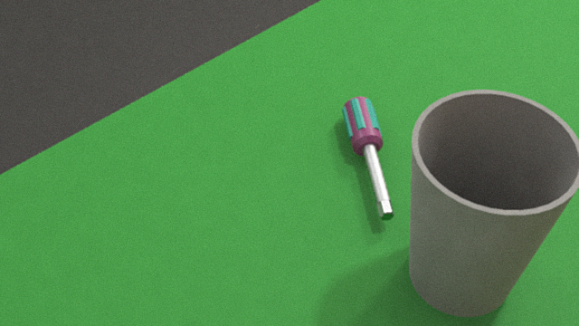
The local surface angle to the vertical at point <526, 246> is 7 deg.
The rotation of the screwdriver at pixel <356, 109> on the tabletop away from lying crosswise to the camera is 82 deg.
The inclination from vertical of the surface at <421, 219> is 7 deg.
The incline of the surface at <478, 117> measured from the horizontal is 83 deg.
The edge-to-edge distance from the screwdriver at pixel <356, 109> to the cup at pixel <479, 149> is 1.9 cm.
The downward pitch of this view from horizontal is 48 deg.
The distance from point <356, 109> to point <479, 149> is 11.3 cm.
